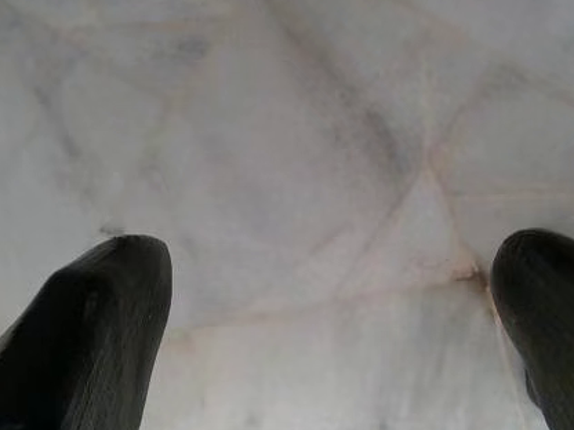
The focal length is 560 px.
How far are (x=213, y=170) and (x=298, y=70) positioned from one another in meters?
0.168

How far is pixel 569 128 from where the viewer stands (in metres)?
0.632

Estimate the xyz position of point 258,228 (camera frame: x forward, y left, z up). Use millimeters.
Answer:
(705, 36, -16)

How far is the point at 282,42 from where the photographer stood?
72.5 cm

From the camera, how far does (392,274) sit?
0.667m

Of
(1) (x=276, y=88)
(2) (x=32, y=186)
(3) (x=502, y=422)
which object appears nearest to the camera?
(3) (x=502, y=422)

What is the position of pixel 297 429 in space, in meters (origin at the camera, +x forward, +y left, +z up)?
(0.685, -0.013, -0.264)

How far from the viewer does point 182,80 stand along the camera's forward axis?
2.480ft

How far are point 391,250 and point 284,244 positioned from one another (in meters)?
0.131

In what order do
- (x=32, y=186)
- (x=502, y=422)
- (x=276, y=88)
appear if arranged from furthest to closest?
(x=32, y=186)
(x=276, y=88)
(x=502, y=422)

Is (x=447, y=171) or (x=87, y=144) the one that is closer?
(x=447, y=171)

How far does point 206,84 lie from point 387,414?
1.566 feet

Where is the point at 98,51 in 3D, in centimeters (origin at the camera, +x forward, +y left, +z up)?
(81.0, 27.3, 23.8)

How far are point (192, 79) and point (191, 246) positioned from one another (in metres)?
0.225

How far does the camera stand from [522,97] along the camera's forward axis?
2.124 ft

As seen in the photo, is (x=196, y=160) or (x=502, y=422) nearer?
(x=502, y=422)

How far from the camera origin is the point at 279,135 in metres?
0.706

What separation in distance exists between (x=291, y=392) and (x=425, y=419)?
16.3 centimetres

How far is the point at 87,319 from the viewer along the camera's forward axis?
66mm

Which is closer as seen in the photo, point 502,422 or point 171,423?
point 502,422

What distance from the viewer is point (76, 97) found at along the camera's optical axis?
79.7cm

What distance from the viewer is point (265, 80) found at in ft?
2.372

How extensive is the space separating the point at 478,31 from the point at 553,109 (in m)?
0.131
